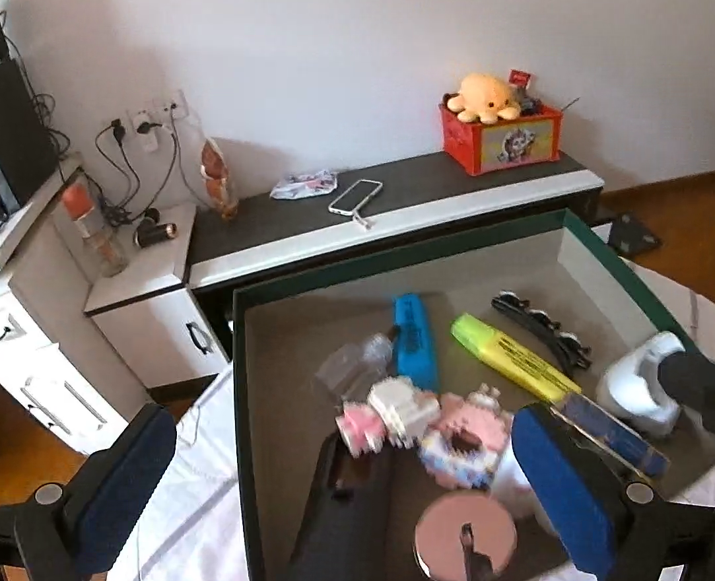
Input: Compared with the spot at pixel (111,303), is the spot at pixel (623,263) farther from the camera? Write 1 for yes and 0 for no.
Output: 0
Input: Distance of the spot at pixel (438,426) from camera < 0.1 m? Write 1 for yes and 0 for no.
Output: 0
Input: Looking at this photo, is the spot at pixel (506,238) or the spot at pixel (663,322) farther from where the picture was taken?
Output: The spot at pixel (506,238) sits farther back.
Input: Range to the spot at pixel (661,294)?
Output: 0.285 m from the camera.
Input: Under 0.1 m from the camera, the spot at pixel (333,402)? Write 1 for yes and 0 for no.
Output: 0
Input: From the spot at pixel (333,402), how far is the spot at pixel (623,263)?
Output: approx 0.225 m
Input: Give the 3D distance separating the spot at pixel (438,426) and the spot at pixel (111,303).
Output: Somewhere around 0.907 m.
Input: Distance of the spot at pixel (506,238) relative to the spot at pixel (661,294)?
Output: The distance is about 0.157 m.
